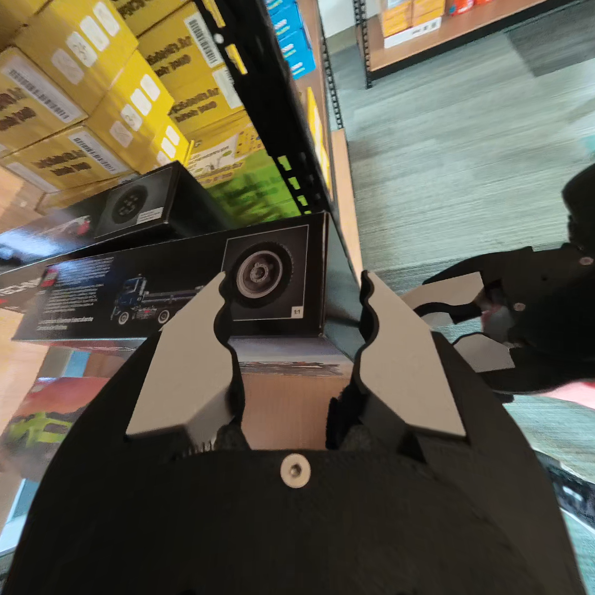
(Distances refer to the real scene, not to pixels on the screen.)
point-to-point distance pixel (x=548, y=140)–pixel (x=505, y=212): 0.408 m.
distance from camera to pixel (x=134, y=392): 0.068 m.
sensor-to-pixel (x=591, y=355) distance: 0.130 m.
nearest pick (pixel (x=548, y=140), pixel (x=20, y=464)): Pixel (x=20, y=464).
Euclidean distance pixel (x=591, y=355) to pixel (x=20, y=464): 0.627 m.
